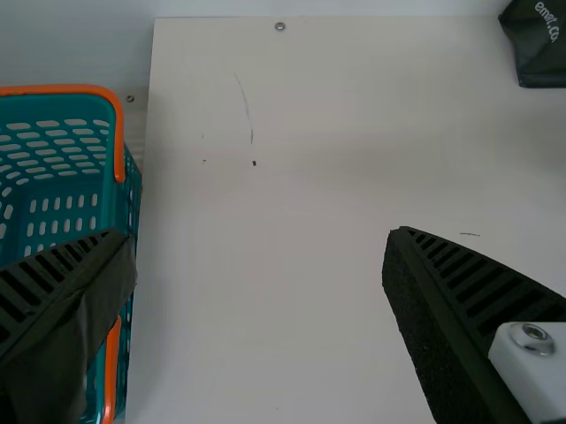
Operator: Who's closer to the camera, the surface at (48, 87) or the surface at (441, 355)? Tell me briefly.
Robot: The nearer one is the surface at (441, 355).
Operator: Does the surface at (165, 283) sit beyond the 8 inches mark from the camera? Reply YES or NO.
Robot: YES
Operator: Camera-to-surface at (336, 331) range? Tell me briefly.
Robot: Roughly 13.6 inches.
